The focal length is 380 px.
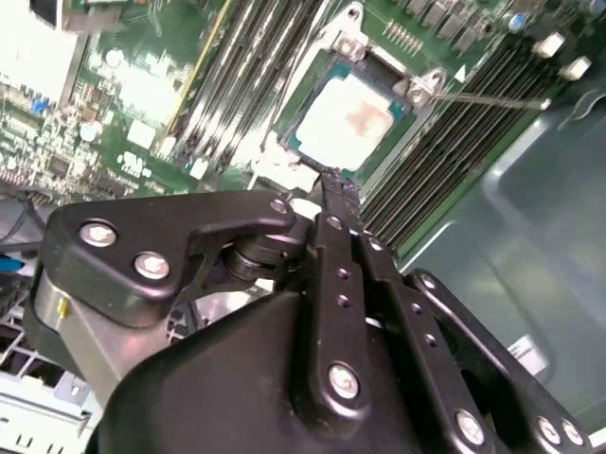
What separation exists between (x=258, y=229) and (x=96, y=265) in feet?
0.150

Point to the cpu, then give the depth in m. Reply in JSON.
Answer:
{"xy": [352, 112], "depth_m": 0.202}

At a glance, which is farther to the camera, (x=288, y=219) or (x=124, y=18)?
(x=124, y=18)

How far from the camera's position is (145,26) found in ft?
0.612

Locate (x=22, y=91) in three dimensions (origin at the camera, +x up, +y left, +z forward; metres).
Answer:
(0.073, 0.152, 0.202)

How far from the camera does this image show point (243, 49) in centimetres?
19.0

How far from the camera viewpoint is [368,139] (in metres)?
0.210

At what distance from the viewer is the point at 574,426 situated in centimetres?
8.5

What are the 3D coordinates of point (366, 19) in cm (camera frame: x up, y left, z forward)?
(10.2, -3.3, 18.5)

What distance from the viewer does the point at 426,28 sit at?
187 millimetres

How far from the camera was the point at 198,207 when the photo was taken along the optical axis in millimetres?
94

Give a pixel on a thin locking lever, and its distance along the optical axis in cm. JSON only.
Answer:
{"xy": [492, 100], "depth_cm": 20.5}

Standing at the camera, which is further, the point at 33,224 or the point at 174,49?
the point at 33,224

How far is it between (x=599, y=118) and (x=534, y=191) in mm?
44

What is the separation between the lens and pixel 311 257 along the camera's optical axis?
10.1 centimetres

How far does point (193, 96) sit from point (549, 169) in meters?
0.188

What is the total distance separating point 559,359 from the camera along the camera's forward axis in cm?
14.3

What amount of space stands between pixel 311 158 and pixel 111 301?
0.166 metres

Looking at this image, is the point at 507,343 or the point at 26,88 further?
the point at 26,88
